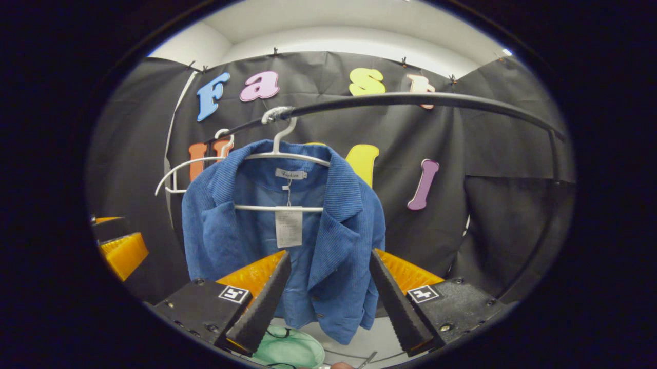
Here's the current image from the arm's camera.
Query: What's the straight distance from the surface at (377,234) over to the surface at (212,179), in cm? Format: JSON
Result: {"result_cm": 30.4}
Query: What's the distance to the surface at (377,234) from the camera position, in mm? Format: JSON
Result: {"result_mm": 288}
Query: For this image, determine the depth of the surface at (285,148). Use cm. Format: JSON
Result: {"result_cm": 26.1}
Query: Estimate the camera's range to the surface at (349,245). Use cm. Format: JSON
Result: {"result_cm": 24.9}
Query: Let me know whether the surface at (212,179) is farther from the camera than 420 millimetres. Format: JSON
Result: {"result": false}
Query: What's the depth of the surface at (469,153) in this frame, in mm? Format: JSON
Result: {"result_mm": 688}
